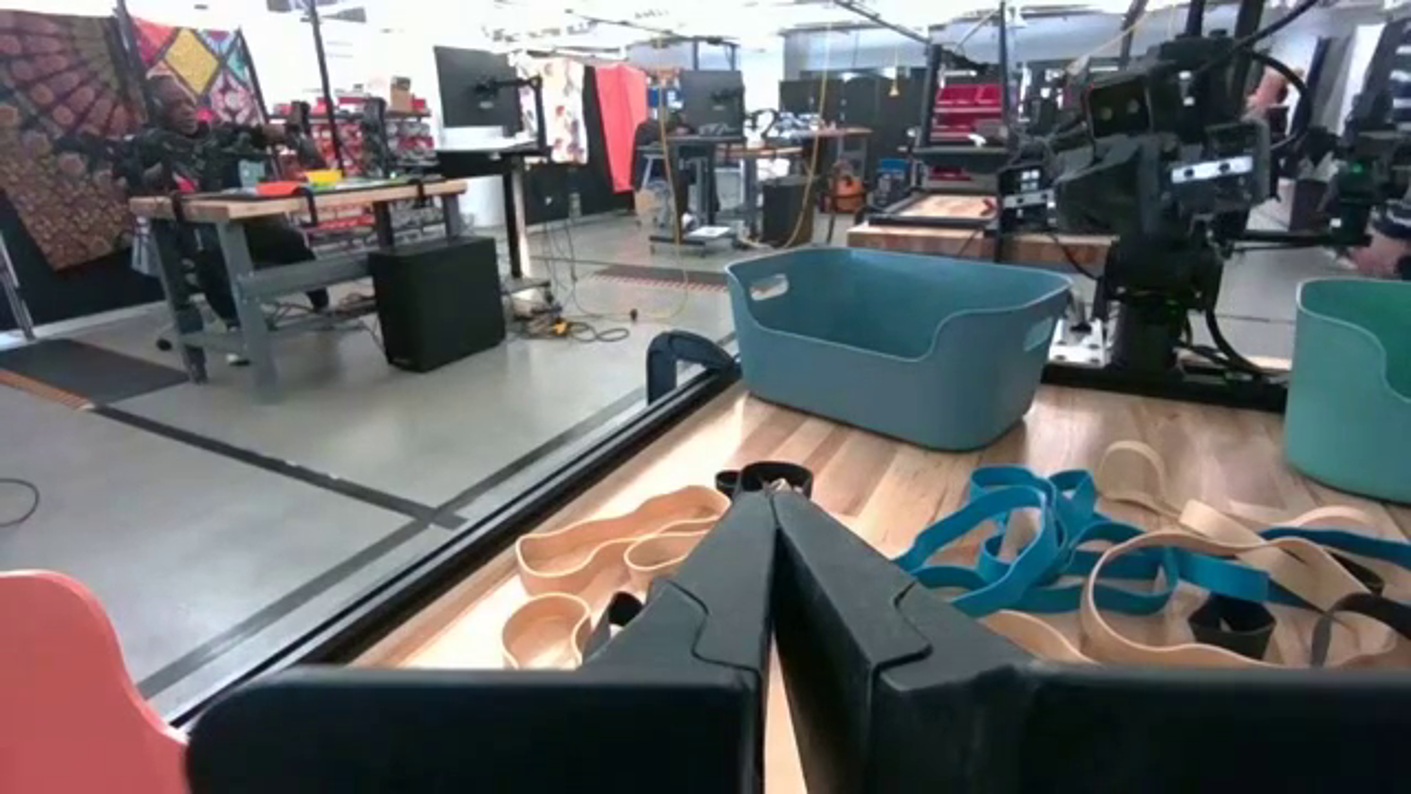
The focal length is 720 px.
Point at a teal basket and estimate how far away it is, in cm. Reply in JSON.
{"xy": [889, 365], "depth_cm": 57.7}
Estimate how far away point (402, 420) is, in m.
2.992
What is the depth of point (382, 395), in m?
3.283
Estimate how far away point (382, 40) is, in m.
4.057
